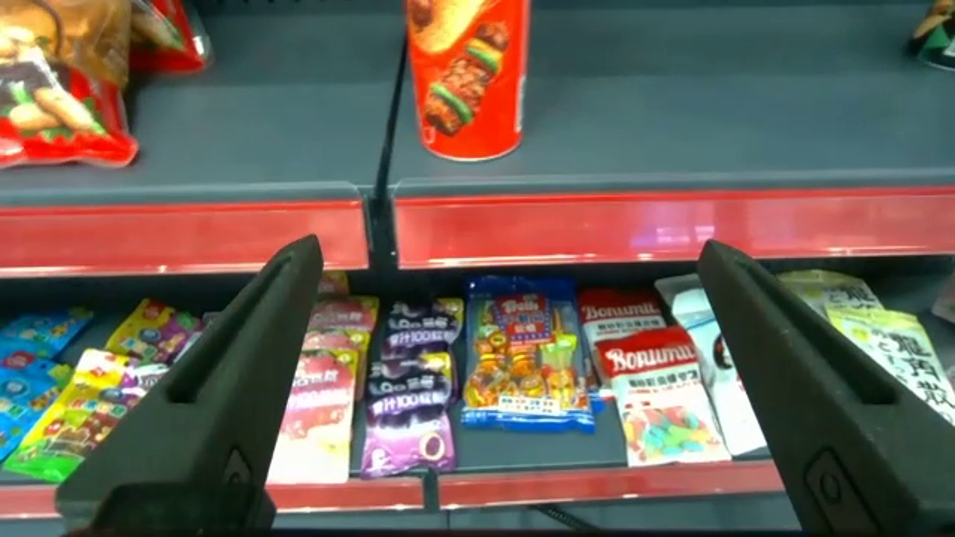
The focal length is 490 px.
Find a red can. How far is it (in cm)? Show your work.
Pixel: (466, 75)
Opposite edges: (414, 80), (524, 80)
Span in pixels = 524 − 414 = 110 px
True span ≈ 6.1 cm
Depth = focal length × true span ÷ span in pixels = 490 × 6.1 ÷ 110 = 27.2 cm
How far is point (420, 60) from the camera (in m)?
0.26
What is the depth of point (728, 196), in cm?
27.2
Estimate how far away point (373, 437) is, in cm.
58.3
